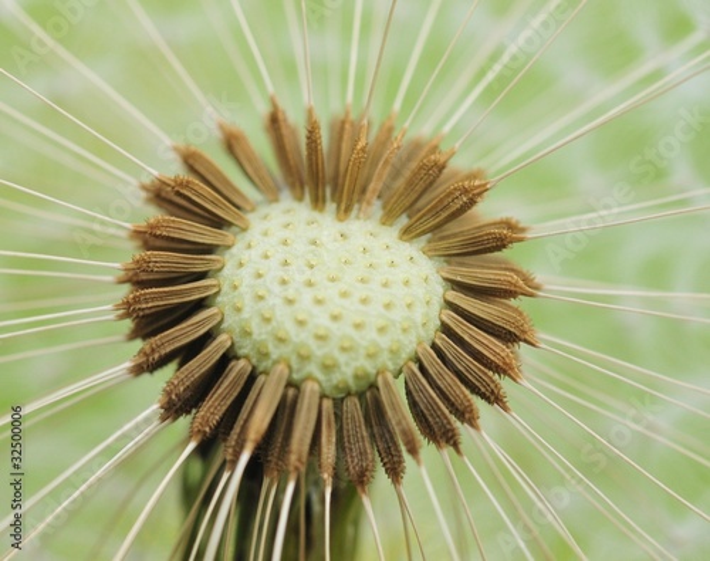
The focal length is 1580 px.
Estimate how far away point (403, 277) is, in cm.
5.3
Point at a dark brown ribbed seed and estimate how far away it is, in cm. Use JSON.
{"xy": [315, 162], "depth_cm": 5.6}
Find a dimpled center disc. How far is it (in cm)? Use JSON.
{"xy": [328, 297], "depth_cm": 5.2}
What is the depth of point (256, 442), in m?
0.051
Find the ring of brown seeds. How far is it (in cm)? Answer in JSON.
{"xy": [332, 296], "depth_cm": 5.2}
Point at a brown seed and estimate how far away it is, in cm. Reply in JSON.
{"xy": [477, 239], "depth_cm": 5.6}
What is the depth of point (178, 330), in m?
0.053
